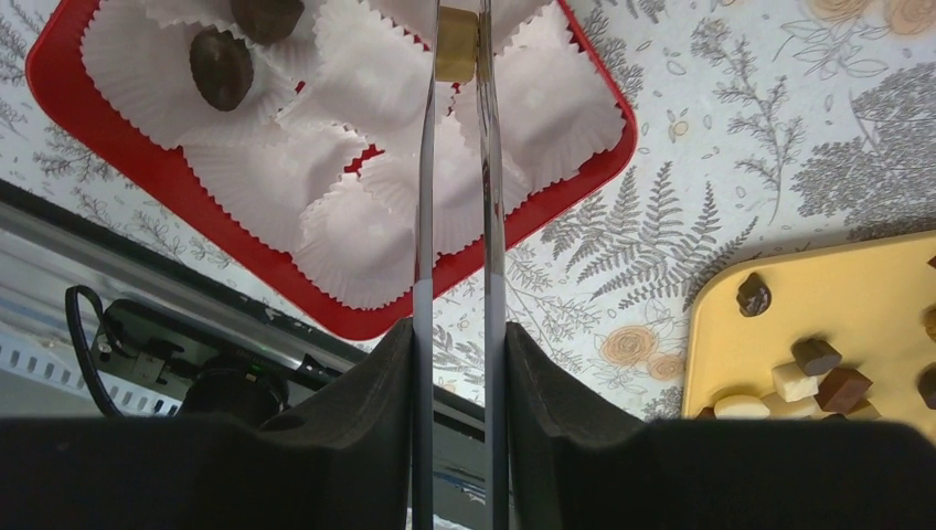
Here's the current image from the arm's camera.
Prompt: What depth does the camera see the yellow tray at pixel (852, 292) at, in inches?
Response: Maybe 12.4 in.

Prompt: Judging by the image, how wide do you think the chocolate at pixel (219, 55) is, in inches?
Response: It measures about 1.1 in.

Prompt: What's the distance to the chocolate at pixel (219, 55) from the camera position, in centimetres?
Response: Maybe 20.7 cm.

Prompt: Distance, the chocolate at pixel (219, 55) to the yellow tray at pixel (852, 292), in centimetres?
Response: Best guess: 39.8 cm.

